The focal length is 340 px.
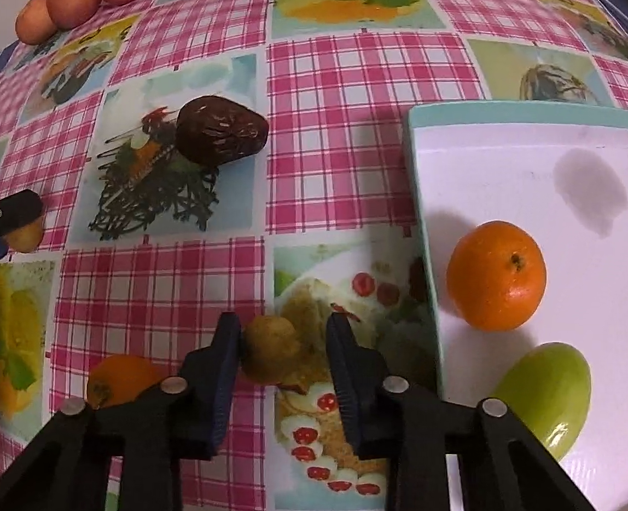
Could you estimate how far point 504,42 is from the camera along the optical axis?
0.518ft

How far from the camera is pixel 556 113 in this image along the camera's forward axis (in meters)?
0.121

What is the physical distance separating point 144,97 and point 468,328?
0.716 feet

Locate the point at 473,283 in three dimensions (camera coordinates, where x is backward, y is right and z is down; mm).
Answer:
(-100, 52, 9)

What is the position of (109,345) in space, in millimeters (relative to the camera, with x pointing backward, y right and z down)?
(-134, -96, 45)

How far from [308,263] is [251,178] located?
50 mm

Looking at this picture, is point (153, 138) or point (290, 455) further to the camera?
point (153, 138)

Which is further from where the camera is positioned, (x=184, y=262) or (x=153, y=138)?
(x=153, y=138)

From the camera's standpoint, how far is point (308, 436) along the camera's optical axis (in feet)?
0.383

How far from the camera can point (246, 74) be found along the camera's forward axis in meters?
0.170

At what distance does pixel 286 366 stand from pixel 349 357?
3.1 cm

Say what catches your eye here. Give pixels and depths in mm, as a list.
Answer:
- dark brown fruit (221, 131): 135 mm
- green fruit (544, 391): 80 mm
- white tray (555, 115): 122 mm

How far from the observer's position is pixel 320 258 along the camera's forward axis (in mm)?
138

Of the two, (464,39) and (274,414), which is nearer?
(274,414)

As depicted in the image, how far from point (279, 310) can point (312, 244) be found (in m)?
0.030

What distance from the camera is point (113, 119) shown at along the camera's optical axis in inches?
6.90

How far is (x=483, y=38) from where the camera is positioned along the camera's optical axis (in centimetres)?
16.0

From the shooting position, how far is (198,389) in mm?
79
